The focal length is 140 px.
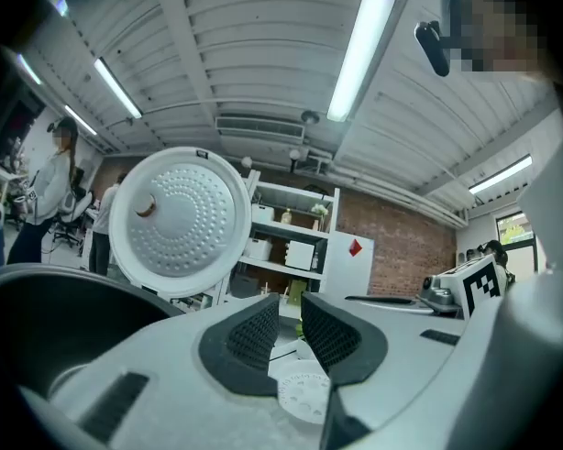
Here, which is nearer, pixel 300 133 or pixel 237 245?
pixel 237 245

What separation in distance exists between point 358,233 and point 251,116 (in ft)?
7.872

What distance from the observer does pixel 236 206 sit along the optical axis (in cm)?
23.2

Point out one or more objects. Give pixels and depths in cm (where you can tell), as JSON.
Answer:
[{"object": "tray", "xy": [304, 394]}, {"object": "lid", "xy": [179, 218], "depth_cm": 20.7}]

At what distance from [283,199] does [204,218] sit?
1573 millimetres

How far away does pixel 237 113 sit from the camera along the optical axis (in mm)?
1650

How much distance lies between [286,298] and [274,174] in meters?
1.859

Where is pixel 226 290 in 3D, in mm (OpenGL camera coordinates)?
(-558, -662, -1289)

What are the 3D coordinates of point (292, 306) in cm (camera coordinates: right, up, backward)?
(11.8, -88.3, -136.5)

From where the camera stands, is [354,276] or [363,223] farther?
[363,223]

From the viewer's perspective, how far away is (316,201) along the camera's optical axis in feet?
5.067

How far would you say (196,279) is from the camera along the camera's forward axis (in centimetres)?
19.2

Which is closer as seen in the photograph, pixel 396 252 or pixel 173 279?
pixel 173 279

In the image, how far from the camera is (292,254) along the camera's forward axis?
4.418ft

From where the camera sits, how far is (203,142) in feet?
7.786

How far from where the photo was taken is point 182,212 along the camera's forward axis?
0.211 meters

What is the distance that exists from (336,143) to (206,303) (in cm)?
263.8

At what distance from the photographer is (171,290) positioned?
17.0 centimetres
